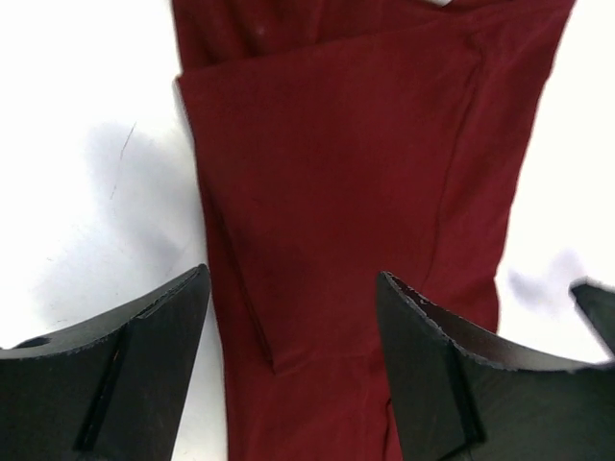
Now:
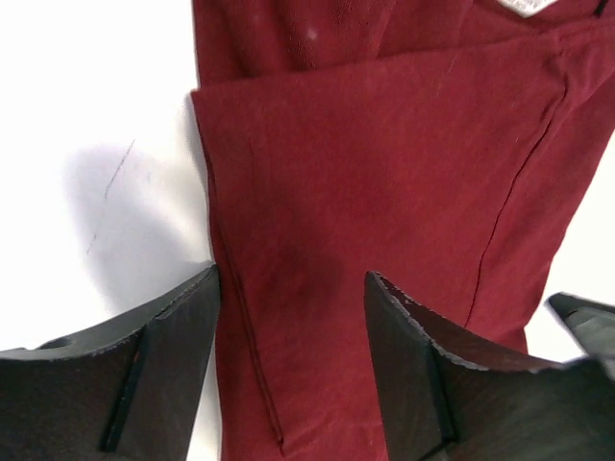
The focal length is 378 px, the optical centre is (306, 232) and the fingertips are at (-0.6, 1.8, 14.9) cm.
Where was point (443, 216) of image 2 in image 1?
[396, 174]
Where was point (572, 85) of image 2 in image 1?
[489, 56]
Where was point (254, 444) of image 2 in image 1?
[249, 363]
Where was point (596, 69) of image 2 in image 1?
[510, 42]
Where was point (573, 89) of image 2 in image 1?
[490, 59]
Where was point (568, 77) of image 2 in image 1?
[484, 50]
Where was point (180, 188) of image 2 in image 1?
[175, 150]
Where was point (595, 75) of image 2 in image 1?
[510, 47]
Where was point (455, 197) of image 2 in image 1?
[403, 156]
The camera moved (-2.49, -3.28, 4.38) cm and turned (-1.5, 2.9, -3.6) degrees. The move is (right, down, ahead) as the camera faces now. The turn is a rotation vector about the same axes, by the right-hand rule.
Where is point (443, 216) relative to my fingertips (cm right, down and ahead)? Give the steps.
Match in image 1: (396, 174)
Lens distortion: small
With the camera's turn undone = (396, 174) rotated by (1.5, -2.9, 3.6) degrees = (380, 170)
Shift in x = 380 - 443 = -63 px
Pixels from centre = 380 - 306 = 74 px
Depth = (focal length · move right - pixels from centre · move ahead) / shift = (378 · (-2.49) - 74 · 4.38) / (-63) = (-941.22 - 324.12) / (-63) = -1265.34 / (-63) = 20.1 cm
Right of the camera = (x - centre x) · depth / focal length = (443 - 306) · 20.1 / 378 = 7.3 cm
Down from the camera = (y - centre y) · depth / focal length = (216 - 232) · 20.1 / 378 = -0.9 cm
Offset = (right, down, depth) - fingertips = (7.3, -0.9, 20.1) - (-0.6, 1.8, 14.9) = (7.9, -2.7, 5.2) cm
Between the fingers? no
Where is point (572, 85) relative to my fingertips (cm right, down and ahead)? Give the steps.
Match in image 1: (489, 56)
Lens distortion: small
With the camera's turn undone = (489, 56) rotated by (1.5, -2.9, 3.6) degrees = (479, 59)
Shift in x = 479 - 572 = -93 px
Pixels from centre = 479 - 306 = 173 px
Depth = (focal length · move right - pixels from centre · move ahead) / shift = (378 · (-2.49) - 173 · 4.38) / (-93) = (-941.22 - 757.74) / (-93) = -1698.96 / (-93) = 18.3 cm
Right of the camera ≈ 13.1 cm
Down from the camera ≈ -7.2 cm
Offset = (right, down, depth) - fingertips = (13.1, -7.2, 18.3) - (-0.6, 1.8, 14.9) = (13.7, -9.0, 3.4) cm
Between the fingers? no
